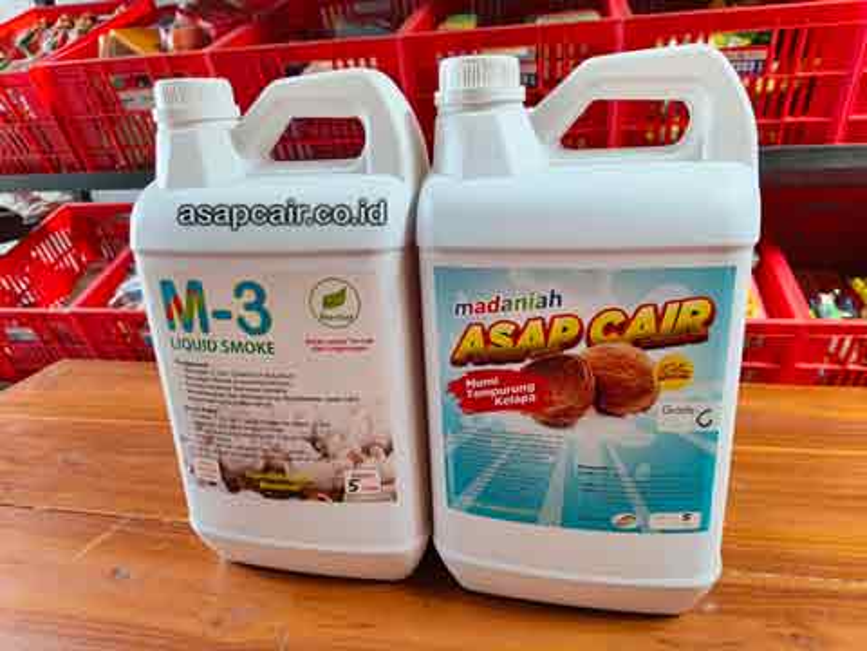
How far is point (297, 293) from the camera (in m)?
0.329
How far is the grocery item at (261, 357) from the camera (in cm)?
39.2
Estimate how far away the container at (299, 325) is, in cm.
39.2
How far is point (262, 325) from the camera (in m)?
0.329
